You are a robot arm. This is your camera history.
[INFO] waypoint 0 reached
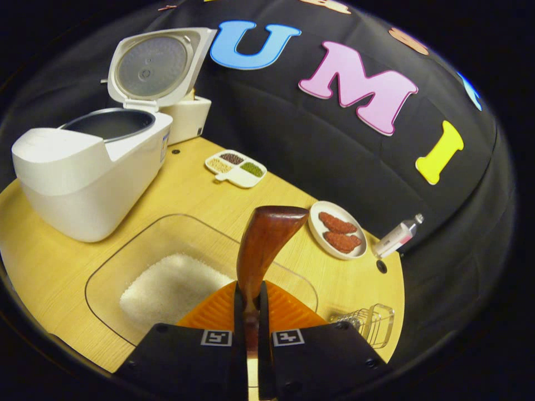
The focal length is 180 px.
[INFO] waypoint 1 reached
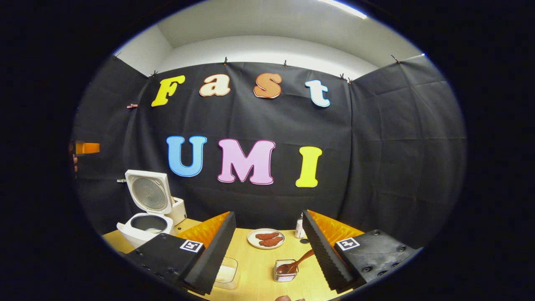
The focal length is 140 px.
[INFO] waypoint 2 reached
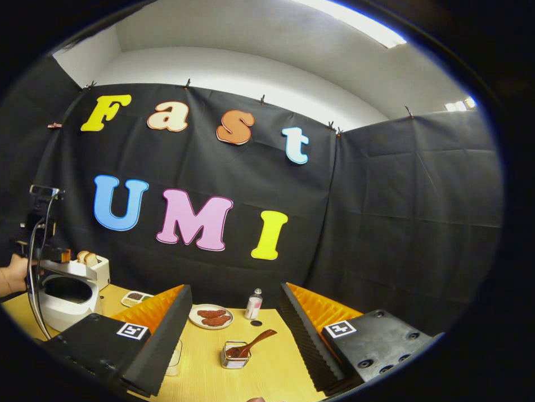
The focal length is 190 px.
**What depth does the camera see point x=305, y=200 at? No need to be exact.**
about 1.10 m

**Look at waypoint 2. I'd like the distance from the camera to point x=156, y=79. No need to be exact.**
about 0.81 m

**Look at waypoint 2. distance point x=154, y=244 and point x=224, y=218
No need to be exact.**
about 0.40 m

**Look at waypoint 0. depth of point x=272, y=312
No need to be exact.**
about 0.09 m

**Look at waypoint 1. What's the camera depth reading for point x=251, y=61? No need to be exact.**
about 0.95 m

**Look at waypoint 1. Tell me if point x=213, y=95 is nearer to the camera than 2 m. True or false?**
true

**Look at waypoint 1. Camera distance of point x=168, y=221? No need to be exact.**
about 0.42 m

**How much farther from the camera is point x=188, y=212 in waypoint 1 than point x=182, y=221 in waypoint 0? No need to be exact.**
0.48 m

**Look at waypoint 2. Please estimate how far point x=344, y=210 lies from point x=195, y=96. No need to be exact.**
about 1.24 m

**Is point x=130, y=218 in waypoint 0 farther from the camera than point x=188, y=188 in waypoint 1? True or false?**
false

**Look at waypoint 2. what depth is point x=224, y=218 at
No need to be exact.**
about 0.90 m

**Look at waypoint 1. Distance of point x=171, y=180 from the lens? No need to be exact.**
about 0.78 m

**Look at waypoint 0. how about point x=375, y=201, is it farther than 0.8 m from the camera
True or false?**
false

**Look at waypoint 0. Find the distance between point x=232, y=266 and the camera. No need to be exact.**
about 0.27 m

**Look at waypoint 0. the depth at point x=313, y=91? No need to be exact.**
about 0.47 m

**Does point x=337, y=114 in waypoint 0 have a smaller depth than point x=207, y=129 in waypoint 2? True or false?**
true

